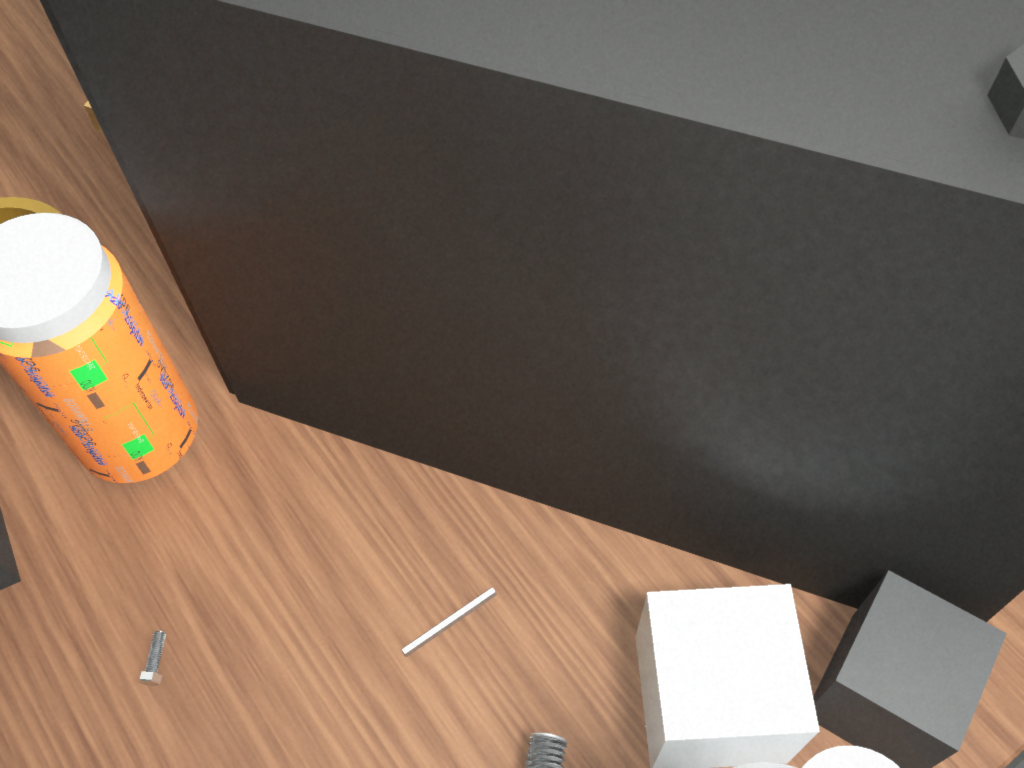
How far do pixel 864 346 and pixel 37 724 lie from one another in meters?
0.391

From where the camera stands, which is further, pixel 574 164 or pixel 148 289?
pixel 148 289

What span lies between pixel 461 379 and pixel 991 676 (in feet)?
0.907

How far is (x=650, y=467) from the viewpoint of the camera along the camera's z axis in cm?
45.6

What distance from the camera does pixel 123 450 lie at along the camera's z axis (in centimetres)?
50.5

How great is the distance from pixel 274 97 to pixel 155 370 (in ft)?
0.634

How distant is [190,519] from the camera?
0.527 meters

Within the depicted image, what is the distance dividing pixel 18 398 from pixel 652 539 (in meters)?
0.342

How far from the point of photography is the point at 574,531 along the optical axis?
0.521m

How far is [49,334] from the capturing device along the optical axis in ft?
1.393

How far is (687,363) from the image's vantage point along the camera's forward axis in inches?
14.96

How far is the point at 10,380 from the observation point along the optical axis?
0.571m

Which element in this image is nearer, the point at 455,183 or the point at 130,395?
the point at 455,183

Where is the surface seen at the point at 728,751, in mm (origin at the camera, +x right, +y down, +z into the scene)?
(89, 151, 435)

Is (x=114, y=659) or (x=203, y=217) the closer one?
(x=203, y=217)

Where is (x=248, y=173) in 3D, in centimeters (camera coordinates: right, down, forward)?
(-9.5, -7.6, 38.0)

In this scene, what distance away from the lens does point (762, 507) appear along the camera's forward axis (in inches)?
17.69
